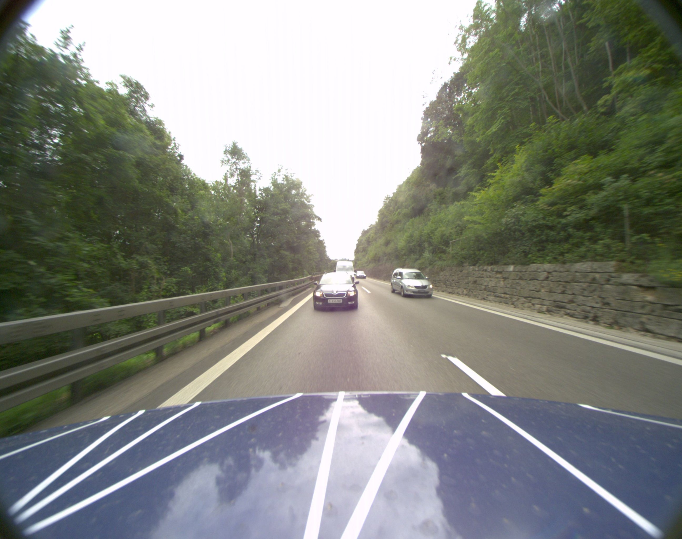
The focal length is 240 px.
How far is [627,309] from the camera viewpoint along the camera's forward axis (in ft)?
18.5

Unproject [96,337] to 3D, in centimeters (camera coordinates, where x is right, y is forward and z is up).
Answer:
(-314, 306, -83)

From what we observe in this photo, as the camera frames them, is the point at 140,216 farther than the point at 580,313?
Yes

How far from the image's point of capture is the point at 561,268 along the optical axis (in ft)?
25.1

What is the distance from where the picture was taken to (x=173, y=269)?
13.0 m

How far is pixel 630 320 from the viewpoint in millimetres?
5473

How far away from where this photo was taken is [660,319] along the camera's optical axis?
16.5 feet

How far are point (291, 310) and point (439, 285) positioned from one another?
10.7m

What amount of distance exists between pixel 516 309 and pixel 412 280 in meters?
6.21

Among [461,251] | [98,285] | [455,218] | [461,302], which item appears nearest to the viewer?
[98,285]

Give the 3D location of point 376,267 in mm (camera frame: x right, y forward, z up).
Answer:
(6982, 48426, 999)

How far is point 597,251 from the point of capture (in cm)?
680

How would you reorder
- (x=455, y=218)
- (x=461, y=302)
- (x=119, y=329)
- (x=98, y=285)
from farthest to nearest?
(x=455, y=218)
(x=461, y=302)
(x=98, y=285)
(x=119, y=329)

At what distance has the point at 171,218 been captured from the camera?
503 inches

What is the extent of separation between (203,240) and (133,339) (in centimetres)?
714

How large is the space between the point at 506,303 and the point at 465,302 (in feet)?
6.69

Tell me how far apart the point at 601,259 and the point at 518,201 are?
16.7 feet

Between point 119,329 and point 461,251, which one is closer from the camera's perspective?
point 119,329

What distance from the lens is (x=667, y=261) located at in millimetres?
5356

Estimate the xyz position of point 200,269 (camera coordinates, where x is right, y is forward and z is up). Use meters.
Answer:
(-7.92, 13.40, 0.14)

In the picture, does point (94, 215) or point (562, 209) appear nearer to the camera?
point (562, 209)

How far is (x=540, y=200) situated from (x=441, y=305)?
5.24m

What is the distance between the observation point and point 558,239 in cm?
814
